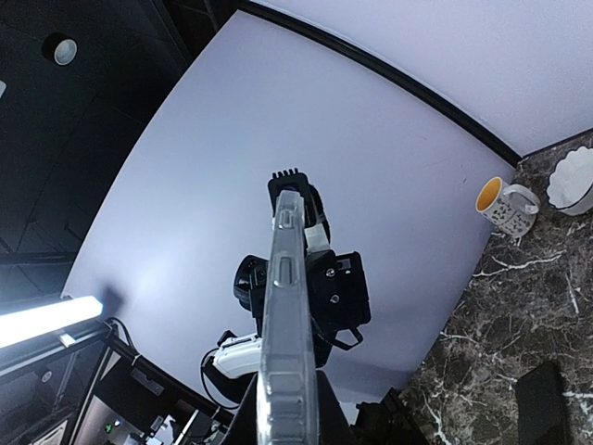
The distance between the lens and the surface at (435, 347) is 66.0 cm.
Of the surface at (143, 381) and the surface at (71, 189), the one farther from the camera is the surface at (71, 189).
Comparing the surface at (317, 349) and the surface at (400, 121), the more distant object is the surface at (400, 121).
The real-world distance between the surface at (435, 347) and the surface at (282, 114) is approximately 69.0 cm.
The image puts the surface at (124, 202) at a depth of 77.2 cm.
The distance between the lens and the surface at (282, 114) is 78.2 cm.
